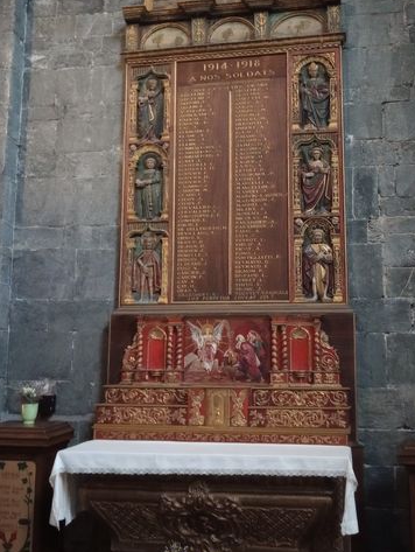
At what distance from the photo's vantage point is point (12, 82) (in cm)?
589

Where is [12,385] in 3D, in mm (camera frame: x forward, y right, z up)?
(5687, -1587, -891)

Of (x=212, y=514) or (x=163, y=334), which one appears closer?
(x=212, y=514)

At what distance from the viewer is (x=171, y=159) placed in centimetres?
559

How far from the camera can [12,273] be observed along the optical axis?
5.83 m

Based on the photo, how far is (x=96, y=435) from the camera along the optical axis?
5149 mm

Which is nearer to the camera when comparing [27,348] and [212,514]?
[212,514]

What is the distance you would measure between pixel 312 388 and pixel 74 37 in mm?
3647

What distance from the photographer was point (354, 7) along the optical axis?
18.2ft

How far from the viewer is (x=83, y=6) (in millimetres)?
6071

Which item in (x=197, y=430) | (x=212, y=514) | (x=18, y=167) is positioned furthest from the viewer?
(x=18, y=167)

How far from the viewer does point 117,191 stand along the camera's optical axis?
18.8ft

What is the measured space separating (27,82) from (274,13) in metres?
2.23

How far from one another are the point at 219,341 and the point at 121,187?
5.01 feet

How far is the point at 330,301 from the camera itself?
5116mm

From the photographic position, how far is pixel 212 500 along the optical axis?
4.22 metres

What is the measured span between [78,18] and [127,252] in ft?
7.19

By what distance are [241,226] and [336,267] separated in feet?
2.64

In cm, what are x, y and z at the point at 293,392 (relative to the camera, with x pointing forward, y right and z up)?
(493, 61, -83)

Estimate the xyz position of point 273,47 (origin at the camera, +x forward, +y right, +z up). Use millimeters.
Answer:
(5518, 532, 1843)

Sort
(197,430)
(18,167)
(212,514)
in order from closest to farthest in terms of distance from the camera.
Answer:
(212,514) → (197,430) → (18,167)

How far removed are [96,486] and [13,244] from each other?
234 centimetres

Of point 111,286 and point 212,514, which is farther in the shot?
point 111,286
